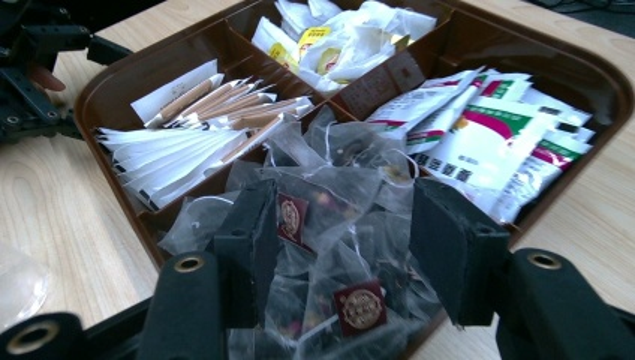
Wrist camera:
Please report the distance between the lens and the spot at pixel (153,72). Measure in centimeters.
Roughly 23.8 cm from the viewpoint.
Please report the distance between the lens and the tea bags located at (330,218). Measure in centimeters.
Roughly 15.3 cm from the viewpoint.
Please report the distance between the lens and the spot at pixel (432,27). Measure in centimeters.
Roughly 25.0 cm from the viewpoint.
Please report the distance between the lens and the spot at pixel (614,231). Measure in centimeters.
Roughly 19.3 cm from the viewpoint.
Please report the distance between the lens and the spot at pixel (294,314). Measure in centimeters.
Roughly 13.6 cm from the viewpoint.
